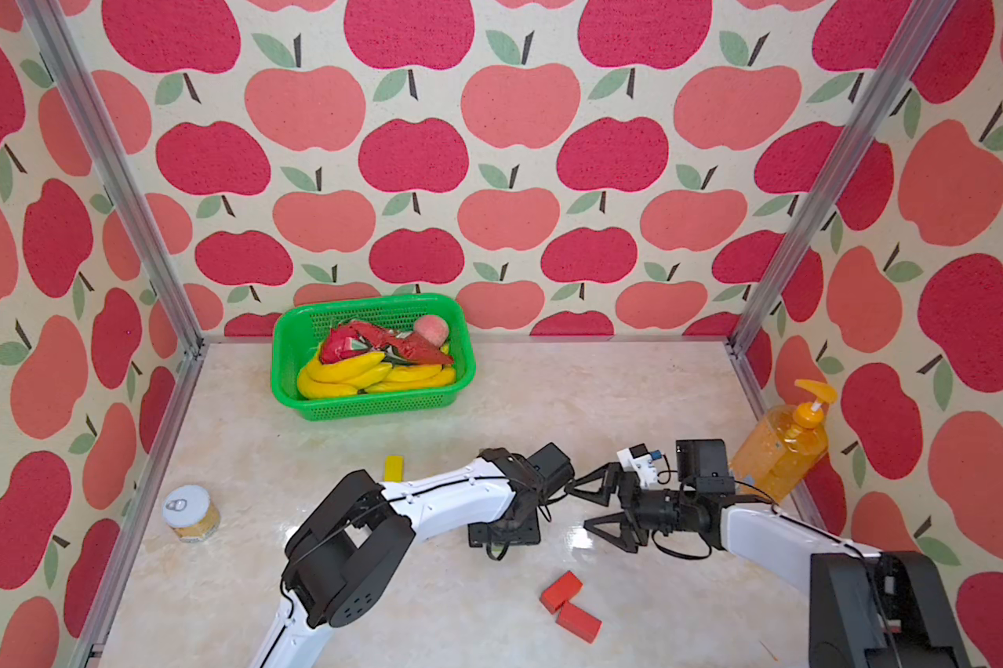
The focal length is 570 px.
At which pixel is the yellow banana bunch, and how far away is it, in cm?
(355, 375), 106.4 cm
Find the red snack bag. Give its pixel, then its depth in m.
(358, 339), 1.101 m
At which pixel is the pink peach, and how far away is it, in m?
(434, 327), 1.156 m
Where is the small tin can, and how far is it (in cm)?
(189, 510), 91.8 cm
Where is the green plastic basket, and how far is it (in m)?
(301, 325), 1.153 m
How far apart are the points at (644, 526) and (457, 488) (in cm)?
33.7
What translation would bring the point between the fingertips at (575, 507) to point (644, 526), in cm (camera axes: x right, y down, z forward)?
7.9, 1.2, -7.5
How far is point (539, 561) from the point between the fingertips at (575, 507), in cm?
11.2
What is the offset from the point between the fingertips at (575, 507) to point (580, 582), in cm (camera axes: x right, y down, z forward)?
0.9, 11.5, 0.2
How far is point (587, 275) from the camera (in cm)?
116.2
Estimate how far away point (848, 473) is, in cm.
94.7
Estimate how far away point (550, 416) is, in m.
1.114
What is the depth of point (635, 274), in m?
1.153
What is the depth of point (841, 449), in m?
0.965
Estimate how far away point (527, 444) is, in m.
1.072
